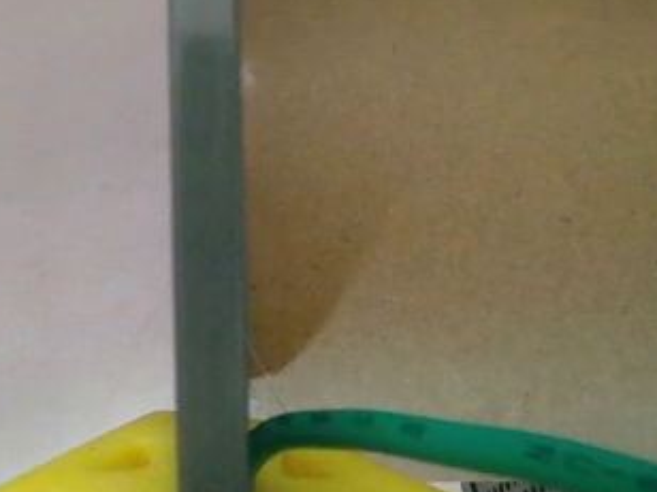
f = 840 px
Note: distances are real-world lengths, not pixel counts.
how far apart the point at x=421, y=216 and the point at x=532, y=5
3.2 cm
How far off is the point at x=387, y=363 from whoever took this picture?
10.5 cm
How much is the distance from the point at x=56, y=199 to the point at x=397, y=320?
24.3 cm
Farther one, the point at x=532, y=5 or the point at x=56, y=199?
The point at x=56, y=199
I'd like to know the distance between the point at x=389, y=101 and the point at x=626, y=7.
3.4 cm
what is distance of the point at x=421, y=216 to the camera
10.1 cm
